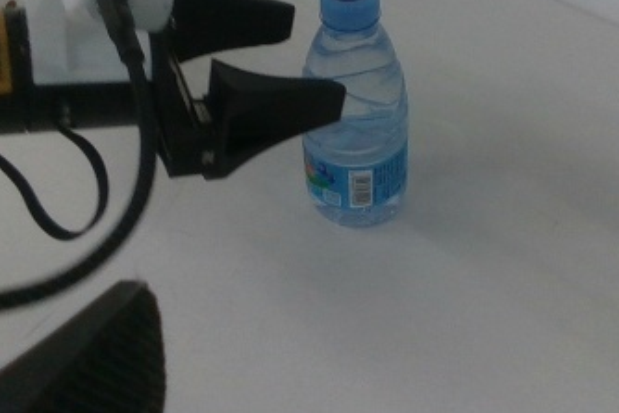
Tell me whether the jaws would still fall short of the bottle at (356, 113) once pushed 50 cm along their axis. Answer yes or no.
No.
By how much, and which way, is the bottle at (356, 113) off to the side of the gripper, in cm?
Left 1.5 cm.
